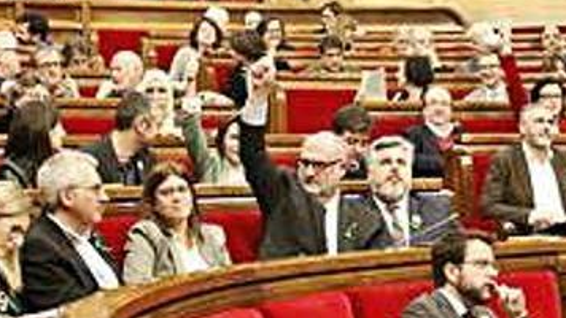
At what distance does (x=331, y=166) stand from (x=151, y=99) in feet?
4.52

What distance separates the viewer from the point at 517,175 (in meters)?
7.08

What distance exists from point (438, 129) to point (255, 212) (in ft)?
6.02

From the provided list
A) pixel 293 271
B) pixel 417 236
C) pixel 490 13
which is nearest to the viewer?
pixel 293 271

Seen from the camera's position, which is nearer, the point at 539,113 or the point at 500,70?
the point at 539,113

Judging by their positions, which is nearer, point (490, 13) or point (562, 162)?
point (562, 162)

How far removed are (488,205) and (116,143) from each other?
1.48m

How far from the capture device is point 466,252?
4.63 m

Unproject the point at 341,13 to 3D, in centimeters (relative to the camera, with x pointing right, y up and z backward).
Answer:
(44, 110, -1410)

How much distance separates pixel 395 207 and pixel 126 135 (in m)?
1.02

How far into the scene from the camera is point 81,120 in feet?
27.1

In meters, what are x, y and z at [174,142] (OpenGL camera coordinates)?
(-0.43, 0.07, -7.31)

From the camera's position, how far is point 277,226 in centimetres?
580

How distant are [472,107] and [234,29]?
450 cm

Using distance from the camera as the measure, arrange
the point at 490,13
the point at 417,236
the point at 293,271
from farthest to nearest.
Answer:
the point at 490,13 → the point at 417,236 → the point at 293,271

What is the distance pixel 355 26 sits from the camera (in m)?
14.4

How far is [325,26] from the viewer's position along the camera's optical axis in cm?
1358

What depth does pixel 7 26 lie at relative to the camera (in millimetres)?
13472

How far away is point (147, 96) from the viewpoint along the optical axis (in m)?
6.93

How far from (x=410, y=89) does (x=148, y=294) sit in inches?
228

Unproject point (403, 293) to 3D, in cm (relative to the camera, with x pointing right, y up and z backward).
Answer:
(32, -35, -490)

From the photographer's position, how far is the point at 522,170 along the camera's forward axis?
7.08 metres
